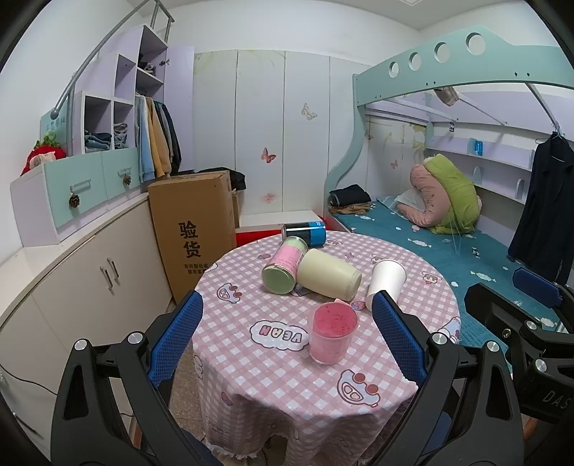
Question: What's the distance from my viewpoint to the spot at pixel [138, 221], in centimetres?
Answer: 93.7 cm.

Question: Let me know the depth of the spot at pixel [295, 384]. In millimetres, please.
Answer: 233 mm.

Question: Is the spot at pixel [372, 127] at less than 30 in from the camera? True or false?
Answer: False.

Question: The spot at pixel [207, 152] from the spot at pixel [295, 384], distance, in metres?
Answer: 1.756 m.

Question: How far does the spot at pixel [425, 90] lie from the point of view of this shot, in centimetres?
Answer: 83.5 cm.

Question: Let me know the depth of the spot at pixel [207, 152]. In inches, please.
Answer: 64.4 in.

